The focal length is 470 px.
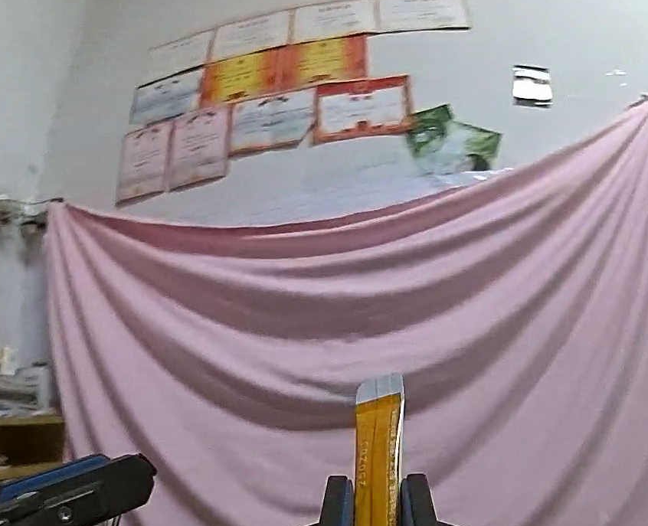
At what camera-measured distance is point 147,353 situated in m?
1.16

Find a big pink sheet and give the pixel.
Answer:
(413,377)

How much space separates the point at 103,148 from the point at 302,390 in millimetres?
1129

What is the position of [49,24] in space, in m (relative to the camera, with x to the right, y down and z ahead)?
(-1.161, -1.083, 1.570)

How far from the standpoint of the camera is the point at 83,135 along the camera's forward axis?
5.162 feet

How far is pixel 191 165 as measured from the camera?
1.38 meters

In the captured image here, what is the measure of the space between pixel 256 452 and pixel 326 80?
105.9 cm

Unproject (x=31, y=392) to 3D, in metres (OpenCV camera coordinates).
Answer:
(-0.868, 0.323, 1.150)

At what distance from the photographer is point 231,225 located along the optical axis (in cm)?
121.2

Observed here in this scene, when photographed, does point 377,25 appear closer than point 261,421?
No

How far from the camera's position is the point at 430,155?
3.955ft

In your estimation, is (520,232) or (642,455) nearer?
(642,455)

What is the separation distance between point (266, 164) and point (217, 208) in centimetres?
18.2

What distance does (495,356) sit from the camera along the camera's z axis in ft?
3.21

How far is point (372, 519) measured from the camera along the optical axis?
102 millimetres

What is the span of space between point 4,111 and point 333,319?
4.699ft

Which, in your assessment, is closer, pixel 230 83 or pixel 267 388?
pixel 267 388

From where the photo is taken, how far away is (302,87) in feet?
4.50
